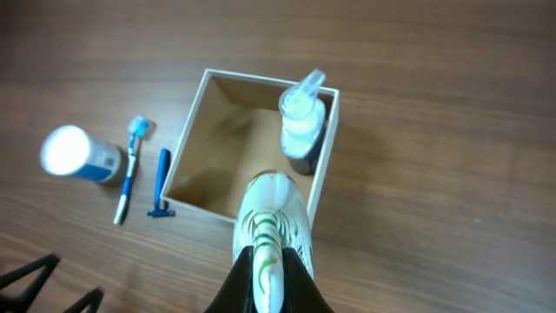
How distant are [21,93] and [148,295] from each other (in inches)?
20.14

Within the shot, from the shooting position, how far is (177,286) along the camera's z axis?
0.42 meters

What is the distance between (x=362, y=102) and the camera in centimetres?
43.9

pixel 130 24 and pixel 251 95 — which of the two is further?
pixel 130 24

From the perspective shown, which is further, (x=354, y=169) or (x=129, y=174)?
(x=129, y=174)

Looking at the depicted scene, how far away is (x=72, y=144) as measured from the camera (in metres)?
0.43

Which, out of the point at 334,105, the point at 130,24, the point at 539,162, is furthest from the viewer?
the point at 130,24

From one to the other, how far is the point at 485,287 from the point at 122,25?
2.504ft

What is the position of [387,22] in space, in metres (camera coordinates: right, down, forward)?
(0.186, -0.222, 0.466)

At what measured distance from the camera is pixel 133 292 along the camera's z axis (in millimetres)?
431

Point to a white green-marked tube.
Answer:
(271, 220)

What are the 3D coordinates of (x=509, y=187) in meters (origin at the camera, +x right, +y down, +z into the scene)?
(0.310, 0.042, 0.370)

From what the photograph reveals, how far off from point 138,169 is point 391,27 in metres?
0.49

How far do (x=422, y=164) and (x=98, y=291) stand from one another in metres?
0.45

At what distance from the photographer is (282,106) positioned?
11.26 inches

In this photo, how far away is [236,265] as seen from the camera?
0.08 meters

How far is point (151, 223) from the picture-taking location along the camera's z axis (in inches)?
17.89

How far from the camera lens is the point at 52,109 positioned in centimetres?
56.0
